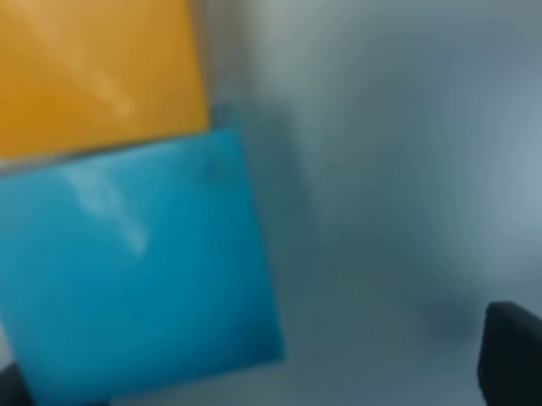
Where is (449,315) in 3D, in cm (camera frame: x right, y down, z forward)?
(4.4, 2.7, 12.6)

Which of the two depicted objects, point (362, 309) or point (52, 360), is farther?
point (362, 309)

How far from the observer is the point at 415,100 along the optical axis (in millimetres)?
112

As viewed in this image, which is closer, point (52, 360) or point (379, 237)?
point (52, 360)

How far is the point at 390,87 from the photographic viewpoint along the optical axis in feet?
0.366

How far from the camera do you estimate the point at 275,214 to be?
0.116m

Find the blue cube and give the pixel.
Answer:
(136,271)

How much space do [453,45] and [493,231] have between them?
0.044 metres

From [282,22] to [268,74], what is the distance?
1.1cm

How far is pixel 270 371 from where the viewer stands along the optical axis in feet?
0.408

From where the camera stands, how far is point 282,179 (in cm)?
11.4

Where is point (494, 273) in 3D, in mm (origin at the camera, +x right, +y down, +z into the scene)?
(54, 16, 123)

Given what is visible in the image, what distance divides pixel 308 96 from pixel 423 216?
0.128ft

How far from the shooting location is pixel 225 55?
0.107 m

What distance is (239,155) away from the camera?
0.266 ft

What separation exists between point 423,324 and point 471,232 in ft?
0.083

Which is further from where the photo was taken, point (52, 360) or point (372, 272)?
point (372, 272)

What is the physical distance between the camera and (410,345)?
127 mm
